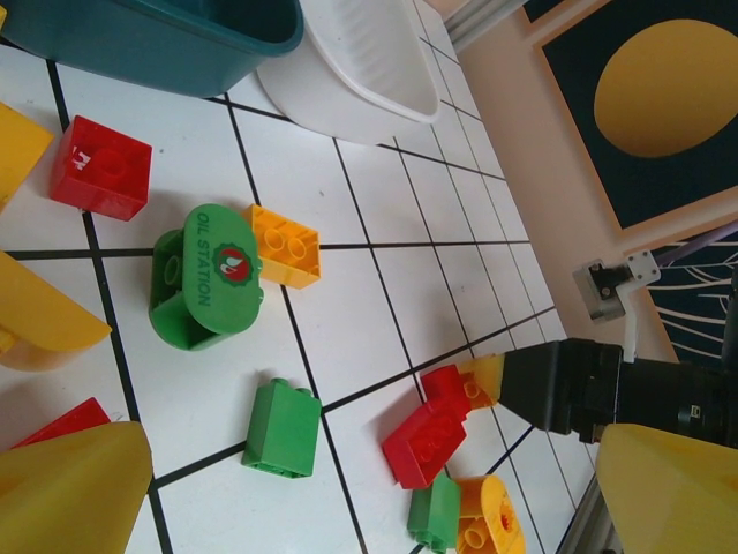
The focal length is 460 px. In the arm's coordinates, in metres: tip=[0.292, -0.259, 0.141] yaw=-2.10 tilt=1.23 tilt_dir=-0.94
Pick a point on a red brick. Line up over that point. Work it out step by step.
Red brick: pixel (429, 441)
Going straight down, the gripper lands at: (106, 501)
Error right in the image ≈ 0.175 m
Error up in the image ≈ 0.050 m
Image right, in the arm's axes = (cos(yaw), sin(yaw)) = (cos(-2.10), sin(-2.10)) = (-0.505, -0.863)
Image up, in the arm's axes = (-sin(yaw), cos(yaw)) = (0.863, -0.505)
Move = error right × image right + error up × image up = 0.175 × (-0.505, -0.863) + 0.050 × (0.863, -0.505) = (-0.045, -0.176) m
New position = tip + move = (0.292, -0.259) + (-0.045, -0.176) = (0.247, -0.435) m
Length of the move = √((-0.045)² + (-0.176)²) = 0.182 m
Lined up already (within 0.02 m)? 0.182 ≥ 0.02, so no
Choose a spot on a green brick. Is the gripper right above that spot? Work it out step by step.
Green brick: pixel (283, 427)
Going straight down, the gripper lands at: (106, 501)
Error right in the image ≈ 0.065 m
Error up in the image ≈ 0.038 m
Image right, in the arm's axes = (cos(yaw), sin(yaw)) = (cos(-2.10), sin(-2.10)) = (-0.505, -0.863)
Image up, in the arm's axes = (-sin(yaw), cos(yaw)) = (0.863, -0.505)
Move = error right × image right + error up × image up = 0.065 × (-0.505, -0.863) + 0.038 × (0.863, -0.505) = (0.000, -0.075) m
New position = tip + move = (0.292, -0.259) + (0.000, -0.075) = (0.292, -0.334) m
Length of the move = √(0.000² + (-0.075)²) = 0.075 m
Lined up (within 0.02 m)? 0.075 ≥ 0.02, so no
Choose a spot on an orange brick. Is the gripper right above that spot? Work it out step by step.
Orange brick: pixel (286, 245)
Going straight down, the gripper lands at: (106, 501)
Error right in the image ≈ 0.047 m
Error up in the image ≈ 0.133 m
Image right, in the arm's axes = (cos(yaw), sin(yaw)) = (cos(-2.10), sin(-2.10)) = (-0.505, -0.863)
Image up, in the arm's axes = (-sin(yaw), cos(yaw)) = (0.863, -0.505)
Move = error right × image right + error up × image up = 0.047 × (-0.505, -0.863) + 0.133 × (0.863, -0.505) = (0.091, -0.108) m
New position = tip + move = (0.292, -0.259) + (0.091, -0.108) = (0.383, -0.367) m
Length of the move = √(0.091² + (-0.108)²) = 0.141 m
Lined up (within 0.02 m)? 0.141 ≥ 0.02, so no
